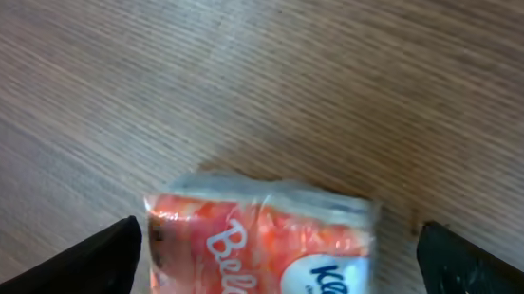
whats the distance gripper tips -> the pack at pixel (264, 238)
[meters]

Roughly 0.010 meters.

